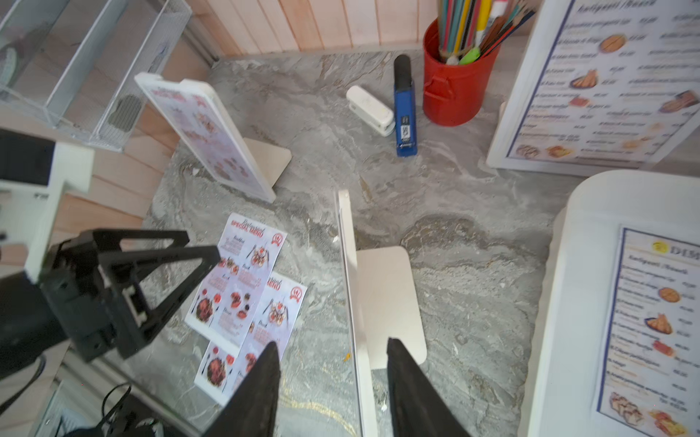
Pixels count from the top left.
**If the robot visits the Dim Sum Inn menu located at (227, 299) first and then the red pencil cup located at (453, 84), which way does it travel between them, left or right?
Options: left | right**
right

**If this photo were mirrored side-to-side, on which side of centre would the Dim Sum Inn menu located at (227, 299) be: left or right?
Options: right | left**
right

